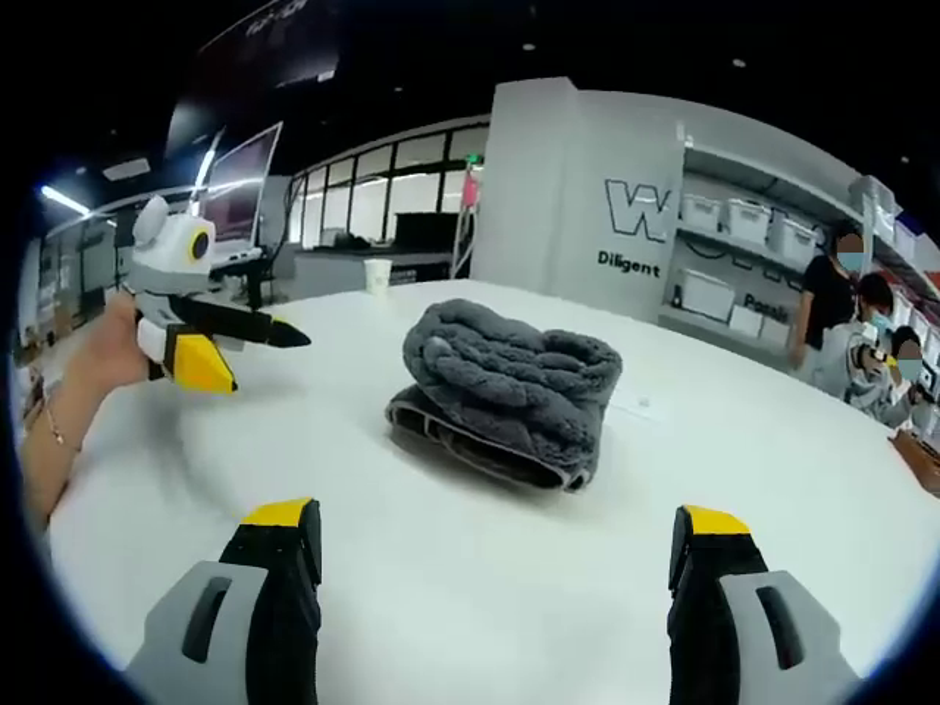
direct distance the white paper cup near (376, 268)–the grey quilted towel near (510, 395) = 0.642 m
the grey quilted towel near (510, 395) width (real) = 0.130 m
